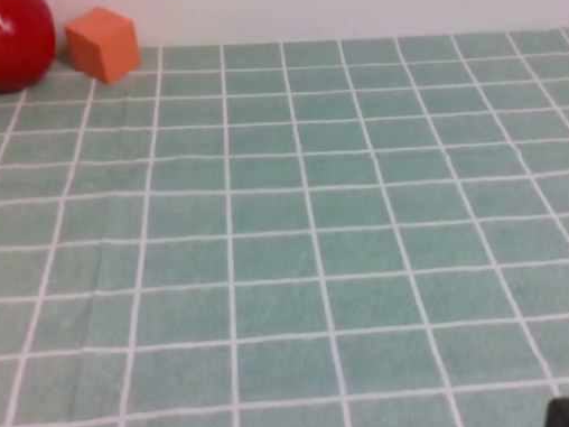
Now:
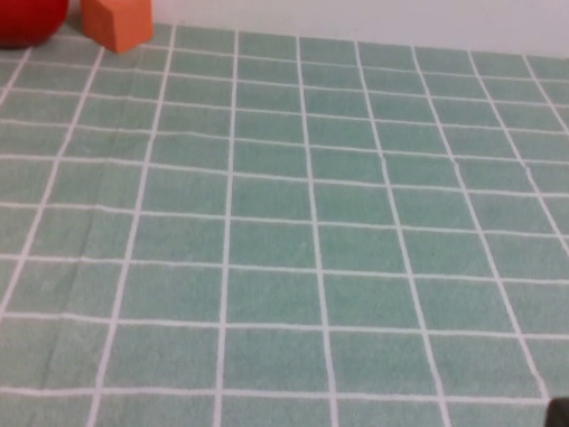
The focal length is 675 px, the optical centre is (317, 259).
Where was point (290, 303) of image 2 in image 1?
[296, 312]
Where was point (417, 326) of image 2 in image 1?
[420, 322]
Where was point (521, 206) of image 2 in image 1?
[514, 189]
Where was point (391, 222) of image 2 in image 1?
[387, 221]
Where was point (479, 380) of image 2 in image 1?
[484, 367]
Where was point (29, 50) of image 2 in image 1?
[25, 92]
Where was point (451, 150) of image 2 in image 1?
[442, 141]
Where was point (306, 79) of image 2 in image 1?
[293, 85]
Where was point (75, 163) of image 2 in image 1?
[80, 200]
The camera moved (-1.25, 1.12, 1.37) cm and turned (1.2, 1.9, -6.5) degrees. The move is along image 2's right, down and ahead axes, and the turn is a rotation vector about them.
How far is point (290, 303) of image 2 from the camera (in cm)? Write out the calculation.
Same point in image 1: (296, 312)
Lens distortion: small
With the camera's turn undone = (296, 312) rotated by (-1.2, -1.9, 6.5) degrees = (267, 322)
Parallax in x = 267 - 290 = -23 px
Pixels from centre = 267 - 317 = -50 px
Depth = (focal length * move right - pixels from centre * move ahead) / parallax = (675 * (-1.25) - (-50) * 1.37) / (-23) = (-843.75 - (-68.5)) / (-23) = -775.25 / (-23) = 33.7 cm
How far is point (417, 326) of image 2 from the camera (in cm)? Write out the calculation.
Same point in image 1: (420, 322)
Lens distortion: small
With the camera's turn undone = (420, 322) rotated by (-1.2, -1.9, 6.5) degrees = (389, 346)
Parallax in x = 389 - 417 = -28 px
Pixels from centre = 389 - 317 = 72 px
Depth = (focal length * move right - pixels from centre * move ahead) / parallax = (675 * (-1.25) - 72 * 1.37) / (-28) = (-843.75 - 98.64) / (-28) = -942.39 / (-28) = 33.7 cm
